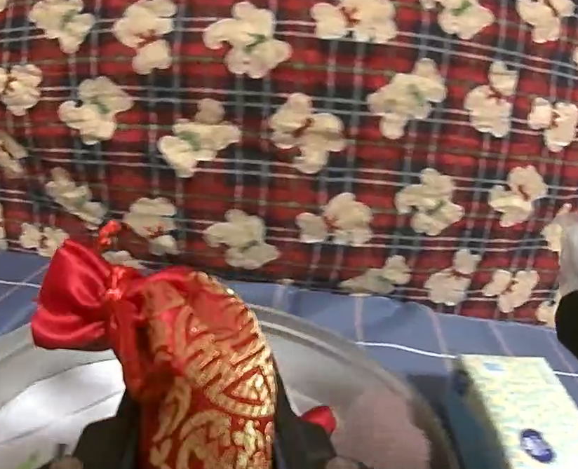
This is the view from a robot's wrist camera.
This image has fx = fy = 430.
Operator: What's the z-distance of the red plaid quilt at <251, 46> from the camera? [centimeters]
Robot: 37 cm
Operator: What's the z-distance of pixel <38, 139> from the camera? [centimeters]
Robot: 40 cm
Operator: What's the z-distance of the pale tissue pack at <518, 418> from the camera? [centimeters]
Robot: 24 cm
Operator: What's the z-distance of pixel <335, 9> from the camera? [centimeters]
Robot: 36 cm
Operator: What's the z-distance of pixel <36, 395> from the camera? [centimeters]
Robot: 24 cm
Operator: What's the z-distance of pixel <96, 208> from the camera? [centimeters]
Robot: 45 cm
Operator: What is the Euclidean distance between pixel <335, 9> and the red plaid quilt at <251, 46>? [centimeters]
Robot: 9 cm
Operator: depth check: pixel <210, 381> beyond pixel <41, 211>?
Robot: nope
